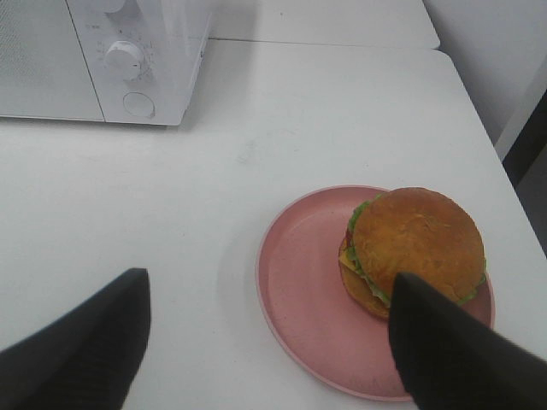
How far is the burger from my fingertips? 0.221 m
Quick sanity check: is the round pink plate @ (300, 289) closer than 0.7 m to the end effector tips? Yes
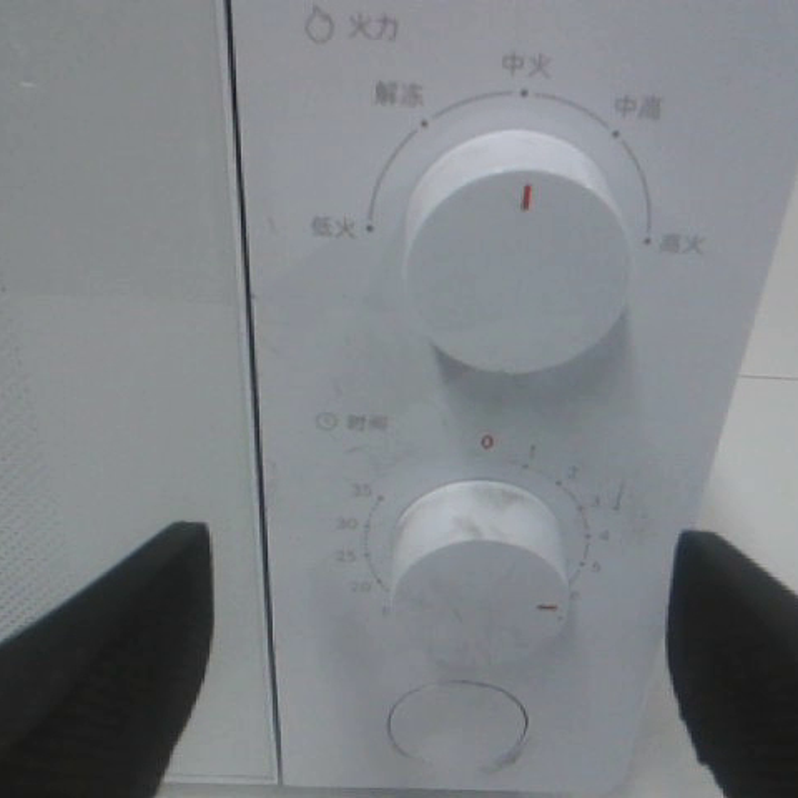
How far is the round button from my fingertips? 0.110 m
